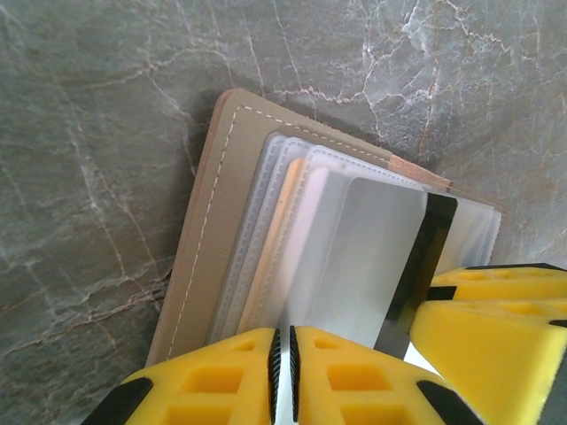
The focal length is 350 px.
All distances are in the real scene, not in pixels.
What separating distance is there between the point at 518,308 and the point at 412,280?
31mm

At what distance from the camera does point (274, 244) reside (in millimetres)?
85

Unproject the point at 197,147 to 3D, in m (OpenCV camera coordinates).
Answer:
(-0.018, -0.015, 0.078)

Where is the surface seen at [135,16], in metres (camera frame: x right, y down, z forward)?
(-0.027, -0.037, 0.065)

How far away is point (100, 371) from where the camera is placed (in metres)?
0.081

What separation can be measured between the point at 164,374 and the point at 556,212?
0.814 feet

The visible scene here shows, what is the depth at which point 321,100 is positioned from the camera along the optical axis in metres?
0.093

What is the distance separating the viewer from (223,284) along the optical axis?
8.2 cm

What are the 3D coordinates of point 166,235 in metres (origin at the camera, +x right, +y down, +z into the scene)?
(-0.026, 0.005, 0.080)

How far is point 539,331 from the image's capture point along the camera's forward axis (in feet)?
0.288

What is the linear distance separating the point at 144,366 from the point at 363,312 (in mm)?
66

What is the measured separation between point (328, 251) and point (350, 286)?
17 millimetres

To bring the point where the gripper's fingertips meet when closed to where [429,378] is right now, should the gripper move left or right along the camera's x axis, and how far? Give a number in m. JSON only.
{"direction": "right", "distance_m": 0.026}

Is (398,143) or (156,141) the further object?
(398,143)

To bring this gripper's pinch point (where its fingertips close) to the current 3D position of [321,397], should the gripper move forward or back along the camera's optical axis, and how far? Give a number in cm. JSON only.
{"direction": "back", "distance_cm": 3.6}

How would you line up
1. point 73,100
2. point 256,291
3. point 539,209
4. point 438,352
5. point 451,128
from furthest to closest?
point 539,209 → point 451,128 → point 438,352 → point 256,291 → point 73,100

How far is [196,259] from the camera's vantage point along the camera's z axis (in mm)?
77

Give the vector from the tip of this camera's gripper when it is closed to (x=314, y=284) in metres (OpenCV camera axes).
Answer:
(0.008, -0.015, 0.002)

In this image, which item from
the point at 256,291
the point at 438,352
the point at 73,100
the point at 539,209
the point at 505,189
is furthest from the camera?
the point at 539,209

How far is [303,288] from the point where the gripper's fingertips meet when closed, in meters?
0.016

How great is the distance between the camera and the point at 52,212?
0.218 ft

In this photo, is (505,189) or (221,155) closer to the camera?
(221,155)

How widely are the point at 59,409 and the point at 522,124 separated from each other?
0.656 ft

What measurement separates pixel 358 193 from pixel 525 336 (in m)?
0.057

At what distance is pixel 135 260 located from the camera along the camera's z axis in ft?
0.256

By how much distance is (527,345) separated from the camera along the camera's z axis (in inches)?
3.52
